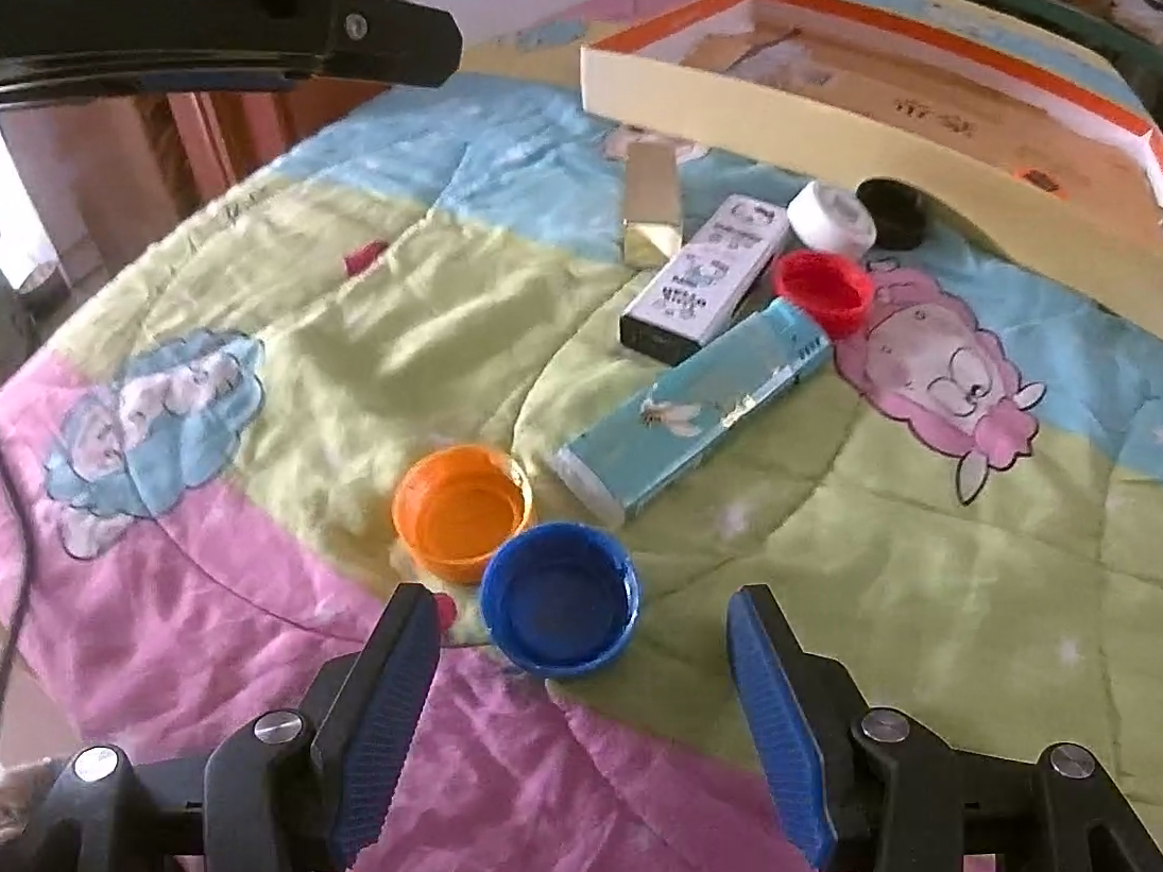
Does the blue cap at (x=561, y=590) surpass 1 centimetre in width? (Y/N) Y
Tell me how far into the scene the blue cap at (x=561, y=590) sits, measured from the camera. I'd say 12.8 centimetres.
